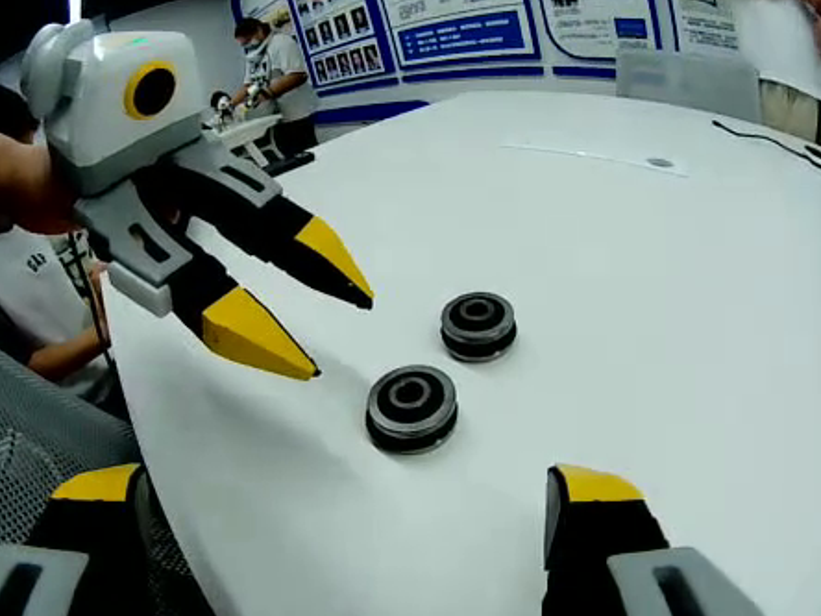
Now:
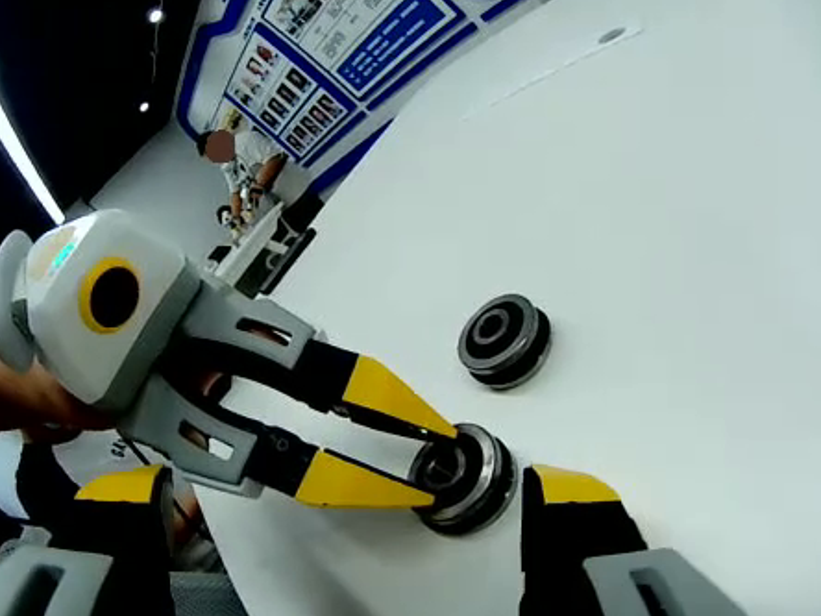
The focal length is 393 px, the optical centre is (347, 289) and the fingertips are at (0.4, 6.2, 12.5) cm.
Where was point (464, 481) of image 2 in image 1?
[421, 410]
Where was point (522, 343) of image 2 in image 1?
[495, 333]
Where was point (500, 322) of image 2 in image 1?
[485, 310]
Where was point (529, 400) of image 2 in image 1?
[480, 376]
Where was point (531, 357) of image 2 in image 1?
[494, 347]
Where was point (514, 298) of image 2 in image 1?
[501, 300]
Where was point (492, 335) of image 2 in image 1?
[475, 316]
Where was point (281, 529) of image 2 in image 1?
[193, 377]
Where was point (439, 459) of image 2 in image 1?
[408, 383]
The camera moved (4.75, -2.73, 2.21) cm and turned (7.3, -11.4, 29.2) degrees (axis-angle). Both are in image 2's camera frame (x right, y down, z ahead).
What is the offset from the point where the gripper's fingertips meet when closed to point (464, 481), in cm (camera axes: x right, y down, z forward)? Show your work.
Same point in image 1: (421, 410)
Lens distortion: large, but it mostly cancels out here
Corrected for the turn = (421, 410) rotated by (-7.3, 11.4, -29.2) degrees = (579, 397)
Shift in x = 579 − 464 = 115 px
Pixels from centre = 579 − 347 = 232 px
Depth = (focal length × move right − pixels from centre × move ahead) ÷ shift = (393 × 4.75 − 232 × 2.21) ÷ 115 = (1866.75 − 512.72) ÷ 115 = 1354.03 ÷ 115 = 11.8 cm
Right of the camera ≈ 4.0 cm
Down from the camera ≈ 6.6 cm
From the fingertips = (right, down, depth) − fingertips = (4.0, 6.6, 11.8) − (0.4, 6.2, 12.5) = (3.6, 0.4, -0.7) cm
Would the fingertips close on that exact spot? maybe
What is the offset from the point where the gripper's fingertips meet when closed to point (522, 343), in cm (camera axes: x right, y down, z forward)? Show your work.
Same point in image 1: (495, 333)
Lens distortion: small
Corrected for the turn = (495, 333) rotated by (-7.3, 11.4, -29.2) degrees = (608, 281)
Shift in x = 608 − 522 = 86 px
Pixels from centre = 608 − 347 = 261 px
Depth = (focal length × move right − pixels from centre × move ahead) ÷ shift = (393 × 4.75 − 261 × 2.21) ÷ 86 = (1866.75 − 576.81) ÷ 86 = 1289.94 ÷ 86 = 15.0 cm
Right of the camera ≈ 7.2 cm
Down from the camera ≈ 2.2 cm
From the fingertips = (right, down, depth) − fingertips = (7.2, 2.2, 15.0) − (0.4, 6.2, 12.5) = (6.8, -4.0, 2.5) cm
Would the fingertips close on that exact spot? no
